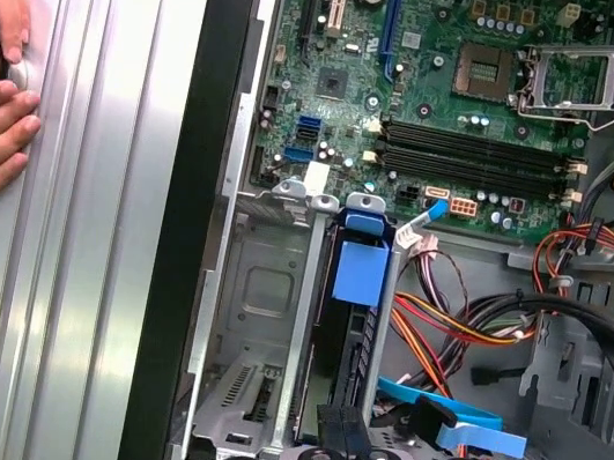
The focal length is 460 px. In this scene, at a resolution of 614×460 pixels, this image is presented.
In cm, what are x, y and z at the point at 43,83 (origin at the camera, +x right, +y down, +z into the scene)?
(-21.0, -11.7, 36.8)

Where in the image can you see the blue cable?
(482, 439)

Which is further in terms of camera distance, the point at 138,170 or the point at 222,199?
the point at 138,170

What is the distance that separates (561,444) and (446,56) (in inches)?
11.25

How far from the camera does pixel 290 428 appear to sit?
203mm

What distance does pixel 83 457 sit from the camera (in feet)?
1.167

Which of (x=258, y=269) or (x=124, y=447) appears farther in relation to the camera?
(x=258, y=269)

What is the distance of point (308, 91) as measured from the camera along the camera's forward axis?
1.134 ft

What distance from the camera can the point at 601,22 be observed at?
342 mm

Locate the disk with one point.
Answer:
(353,338)

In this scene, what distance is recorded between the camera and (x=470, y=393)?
35.0cm

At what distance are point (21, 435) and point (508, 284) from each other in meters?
0.403

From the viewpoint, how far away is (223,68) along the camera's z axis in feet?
0.623

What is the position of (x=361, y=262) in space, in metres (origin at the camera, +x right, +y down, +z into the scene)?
(0.024, 0.015, 0.202)

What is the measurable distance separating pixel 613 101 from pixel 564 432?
9.02 inches

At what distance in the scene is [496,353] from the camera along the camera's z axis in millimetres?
348

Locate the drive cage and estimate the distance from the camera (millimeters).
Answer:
[245,303], 354 millimeters

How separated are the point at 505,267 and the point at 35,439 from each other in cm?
39.6

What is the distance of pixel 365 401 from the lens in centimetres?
20.8

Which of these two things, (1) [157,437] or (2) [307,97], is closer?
(1) [157,437]
